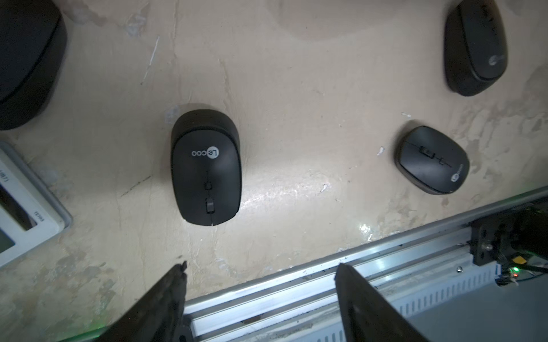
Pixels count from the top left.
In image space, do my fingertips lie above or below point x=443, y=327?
above
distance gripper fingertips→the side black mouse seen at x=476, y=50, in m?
0.293
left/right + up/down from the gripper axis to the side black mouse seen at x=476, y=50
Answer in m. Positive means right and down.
[0.220, -0.099]
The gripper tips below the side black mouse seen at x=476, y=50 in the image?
yes
